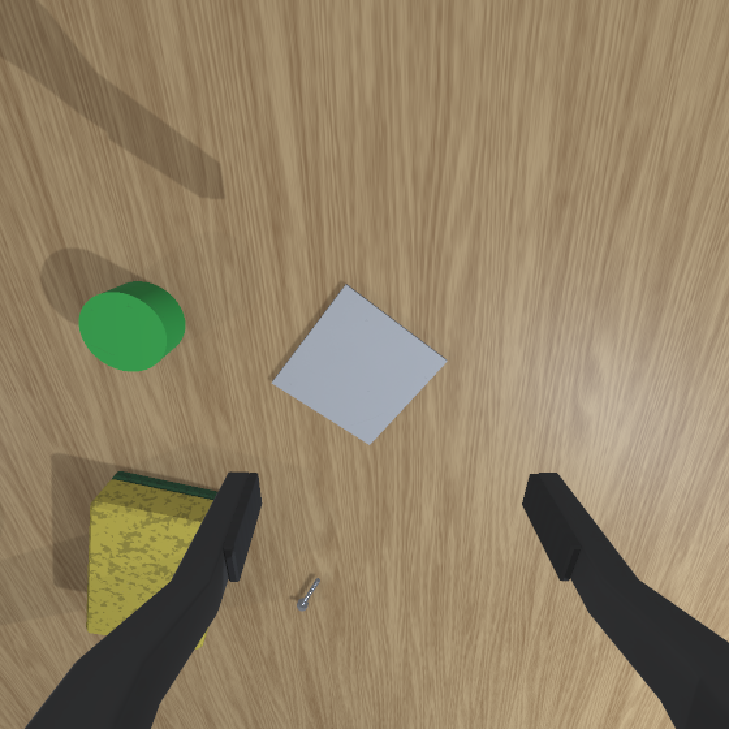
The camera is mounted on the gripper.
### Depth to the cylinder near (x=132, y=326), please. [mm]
162 millimetres

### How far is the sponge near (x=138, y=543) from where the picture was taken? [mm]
204 millimetres

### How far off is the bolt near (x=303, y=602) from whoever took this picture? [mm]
257 millimetres

